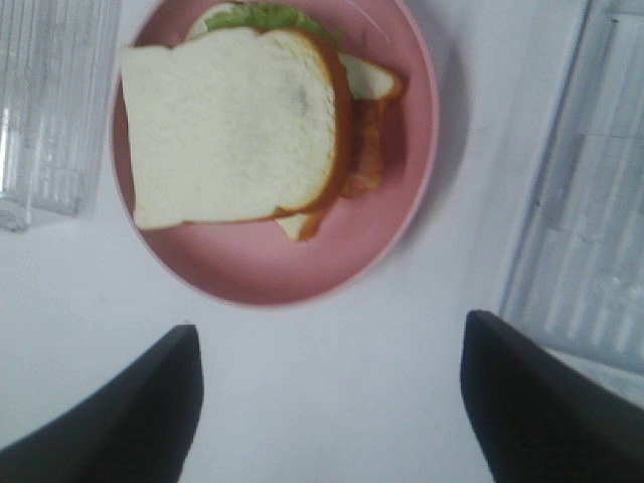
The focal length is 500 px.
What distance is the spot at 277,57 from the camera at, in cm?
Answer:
24.3
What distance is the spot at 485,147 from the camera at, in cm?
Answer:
26.8
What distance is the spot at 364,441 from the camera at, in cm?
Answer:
30.5
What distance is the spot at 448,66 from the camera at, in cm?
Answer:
27.1
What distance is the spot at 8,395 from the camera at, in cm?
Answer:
40.8
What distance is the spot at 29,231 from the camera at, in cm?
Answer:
39.0
